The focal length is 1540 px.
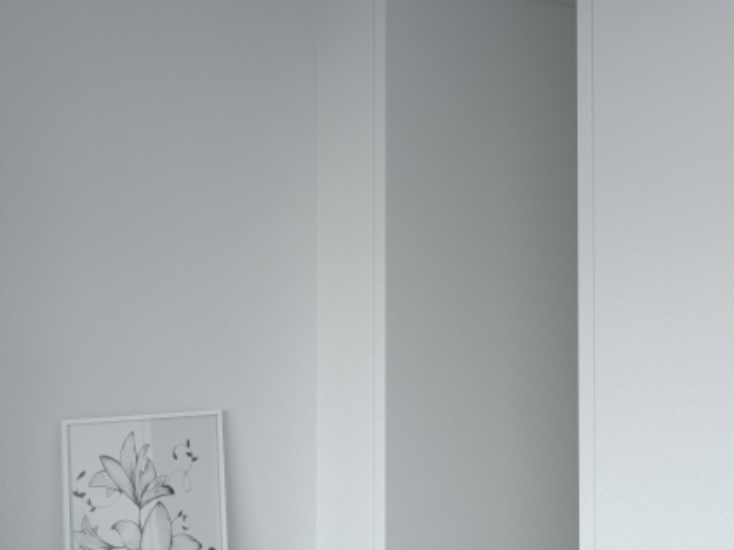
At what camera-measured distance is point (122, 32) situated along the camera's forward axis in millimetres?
5314

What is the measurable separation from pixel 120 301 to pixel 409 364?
1.07 m

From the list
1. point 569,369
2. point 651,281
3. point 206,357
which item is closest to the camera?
point 651,281

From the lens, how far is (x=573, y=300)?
20.1ft

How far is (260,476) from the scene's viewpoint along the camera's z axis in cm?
571

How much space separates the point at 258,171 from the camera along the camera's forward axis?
568cm

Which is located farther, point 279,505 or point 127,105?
point 279,505

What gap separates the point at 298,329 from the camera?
580 cm

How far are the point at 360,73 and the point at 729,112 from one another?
1681mm

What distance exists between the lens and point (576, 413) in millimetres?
6131

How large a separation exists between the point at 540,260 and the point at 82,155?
6.03 feet

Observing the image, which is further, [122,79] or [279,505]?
[279,505]

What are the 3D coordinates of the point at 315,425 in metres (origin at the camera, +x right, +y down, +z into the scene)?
(-0.20, 0.56, 5.86)

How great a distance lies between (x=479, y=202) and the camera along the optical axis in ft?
19.1

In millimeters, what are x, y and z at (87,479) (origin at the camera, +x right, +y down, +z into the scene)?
(-948, 694, 5229)

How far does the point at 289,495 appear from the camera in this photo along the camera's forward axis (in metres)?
5.79

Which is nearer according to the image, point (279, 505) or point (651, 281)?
point (651, 281)

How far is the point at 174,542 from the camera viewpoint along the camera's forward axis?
5.42 m

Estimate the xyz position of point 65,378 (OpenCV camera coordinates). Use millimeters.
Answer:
(-1027, 353, 5216)

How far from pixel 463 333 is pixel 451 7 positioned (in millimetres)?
1203

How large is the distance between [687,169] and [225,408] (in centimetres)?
200

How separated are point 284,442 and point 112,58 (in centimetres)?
157

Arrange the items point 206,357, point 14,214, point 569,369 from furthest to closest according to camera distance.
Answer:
point 569,369, point 206,357, point 14,214
